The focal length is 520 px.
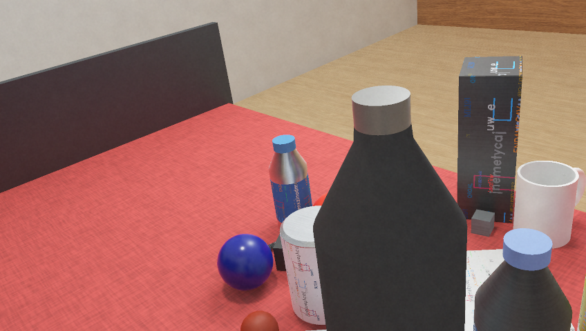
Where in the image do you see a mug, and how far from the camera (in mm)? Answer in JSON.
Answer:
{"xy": [548, 201], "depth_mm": 589}

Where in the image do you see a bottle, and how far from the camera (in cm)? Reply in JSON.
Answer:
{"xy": [288, 178], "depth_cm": 67.6}

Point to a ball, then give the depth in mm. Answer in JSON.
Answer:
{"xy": [244, 262], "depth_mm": 584}

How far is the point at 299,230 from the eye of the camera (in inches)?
20.64

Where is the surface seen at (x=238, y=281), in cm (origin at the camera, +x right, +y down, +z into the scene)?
(-6.3, 13.2, 58.9)

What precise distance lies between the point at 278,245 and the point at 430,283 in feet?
1.24

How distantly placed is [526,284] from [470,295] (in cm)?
21.5

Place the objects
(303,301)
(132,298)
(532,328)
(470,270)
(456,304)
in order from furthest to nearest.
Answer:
(132,298) > (470,270) > (303,301) > (532,328) > (456,304)

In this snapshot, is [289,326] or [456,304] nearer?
[456,304]

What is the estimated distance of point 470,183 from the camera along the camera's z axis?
666 mm

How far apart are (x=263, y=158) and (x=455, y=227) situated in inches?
26.98

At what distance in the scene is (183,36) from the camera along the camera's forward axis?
112.1cm

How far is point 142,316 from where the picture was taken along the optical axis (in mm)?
605

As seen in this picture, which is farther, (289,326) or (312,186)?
(312,186)

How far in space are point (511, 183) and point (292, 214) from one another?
0.949 ft

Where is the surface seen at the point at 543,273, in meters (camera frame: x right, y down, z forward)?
(0.168, 0.072, 0.346)

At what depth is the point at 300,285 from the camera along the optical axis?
1.750ft

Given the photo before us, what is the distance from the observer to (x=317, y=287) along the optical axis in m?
0.53

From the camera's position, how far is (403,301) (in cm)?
27.2

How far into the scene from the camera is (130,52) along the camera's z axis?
105.3cm

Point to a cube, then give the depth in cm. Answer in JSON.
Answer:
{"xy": [482, 223], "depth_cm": 64.9}
